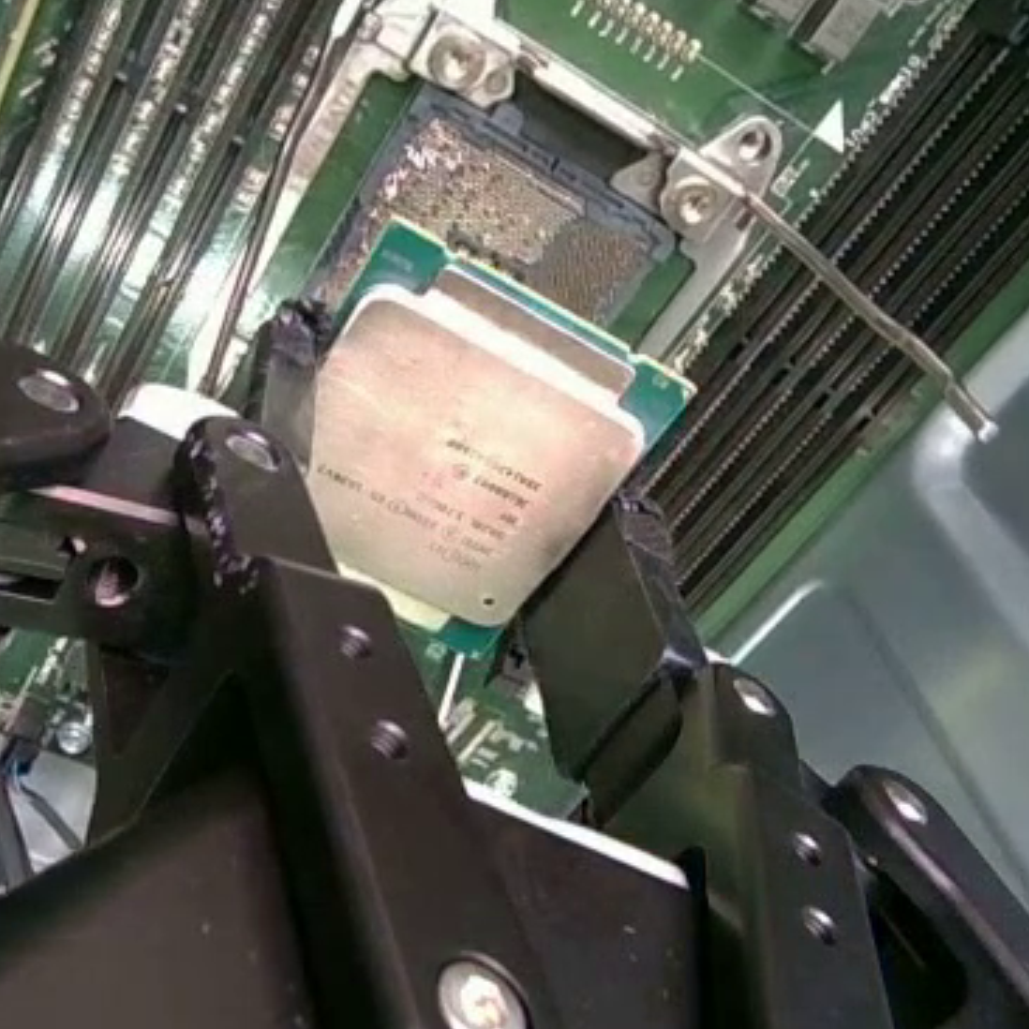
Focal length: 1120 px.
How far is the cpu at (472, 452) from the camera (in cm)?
15.2
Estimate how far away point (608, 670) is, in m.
0.14
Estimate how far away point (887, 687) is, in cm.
19.7
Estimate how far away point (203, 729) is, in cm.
9.3
